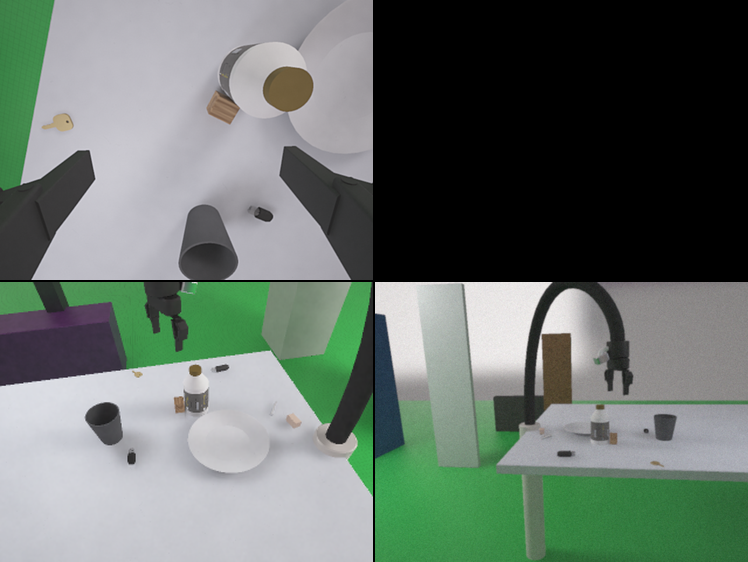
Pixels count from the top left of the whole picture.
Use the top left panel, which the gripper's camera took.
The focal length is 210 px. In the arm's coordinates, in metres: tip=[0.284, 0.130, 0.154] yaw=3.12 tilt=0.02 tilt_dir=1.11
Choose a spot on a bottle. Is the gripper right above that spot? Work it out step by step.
Bottle: pixel (265, 79)
Spot straight below the gripper: (186, 95)
Error right in the image ≈ 0.058 m
Error up in the image ≈ 0.034 m
Image right, in the arm's axes = (cos(yaw), sin(yaw)) = (cos(3.12), sin(3.12)) = (-1.000, 0.022)
Image up, in the arm's axes = (-sin(yaw), cos(yaw)) = (-0.022, -1.000)
Move = error right × image right + error up × image up = 0.058 × (-1.000, 0.022) + 0.034 × (-0.022, -1.000) = (-0.059, -0.033) m
New position = tip + move = (0.284, 0.130) + (-0.059, -0.033) = (0.225, 0.097) m
Distance to move = √((-0.059)² + (-0.033)²) = 0.068 m
Lined up (within 0.02 m)? 0.068 ≥ 0.02, so no
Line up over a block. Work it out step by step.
Block: pixel (223, 107)
Spot straight below the gripper: (186, 95)
Error right in the image ≈ 0.043 m
Error up in the image ≈ -0.008 m
Image right, in the arm's axes = (cos(yaw), sin(yaw)) = (cos(3.12), sin(3.12)) = (-1.000, 0.022)
Image up, in the arm's axes = (-sin(yaw), cos(yaw)) = (-0.022, -1.000)
Move = error right × image right + error up × image up = 0.043 × (-1.000, 0.022) + (-0.008) × (-0.022, -1.000) = (-0.043, 0.009) m
New position = tip + move = (0.284, 0.130) + (-0.043, 0.009) = (0.241, 0.139) m
Distance to move = √((-0.043)² + 0.009²) = 0.044 m
Lined up before the move (within 0.02 m)? 0.044 ≥ 0.02, so no
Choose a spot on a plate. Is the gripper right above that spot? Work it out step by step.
Plate: pixel (339, 81)
Spot straight below the gripper: (186, 95)
Error right in the image ≈ 0.196 m
Error up in the image ≈ 0.016 m
Image right, in the arm's axes = (cos(yaw), sin(yaw)) = (cos(3.12), sin(3.12)) = (-1.000, 0.022)
Image up, in the arm's axes = (-sin(yaw), cos(yaw)) = (-0.022, -1.000)
Move = error right × image right + error up × image up = 0.196 × (-1.000, 0.022) + 0.016 × (-0.022, -1.000) = (-0.196, -0.012) m
New position = tip + move = (0.284, 0.130) + (-0.196, -0.012) = (0.088, 0.118) m
Distance to move = √((-0.196)² + (-0.012)²) = 0.196 m
Lined up (within 0.02 m)? 0.196 ≥ 0.02, so no
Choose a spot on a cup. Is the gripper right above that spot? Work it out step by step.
Cup: pixel (206, 254)
Spot straight below the gripper: (186, 95)
Error right in the image ≈ 0.026 m
Error up in the image ≈ -0.236 m
Image right, in the arm's axes = (cos(yaw), sin(yaw)) = (cos(3.12), sin(3.12)) = (-1.000, 0.022)
Image up, in the arm's axes = (-sin(yaw), cos(yaw)) = (-0.022, -1.000)
Move = error right × image right + error up × image up = 0.026 × (-1.000, 0.022) + (-0.236) × (-0.022, -1.000) = (-0.021, 0.237) m
New position = tip + move = (0.284, 0.130) + (-0.021, 0.237) = (0.263, 0.367) m
Distance to move = √((-0.021)² + 0.237²) = 0.238 m
Lined up (within 0.02 m)? 0.238 ≥ 0.02, so no
